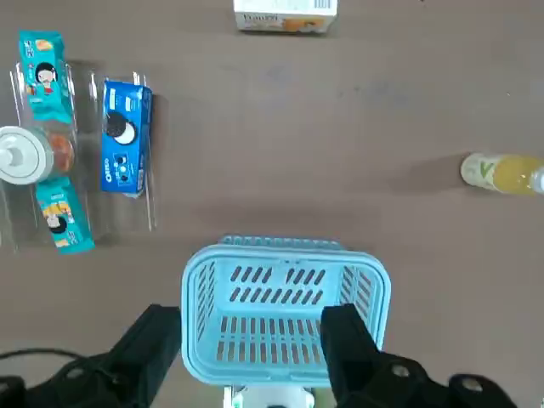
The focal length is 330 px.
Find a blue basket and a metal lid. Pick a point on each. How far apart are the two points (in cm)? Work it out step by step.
Blue basket: pixel (285, 316), depth ≈ 70.1 cm
Metal lid: pixel (25, 156), depth ≈ 44.1 cm
Difference in the image plane ≈ 47.0 cm
Depth difference = 70.1 − 44.1 = 26.0 cm
Straight-line distance = √(difference in the image plane² + depth difference²) = √(47.0² + 26.0²) = 53.7 cm
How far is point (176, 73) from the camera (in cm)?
59.1
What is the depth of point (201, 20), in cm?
57.4
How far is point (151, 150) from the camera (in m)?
0.617
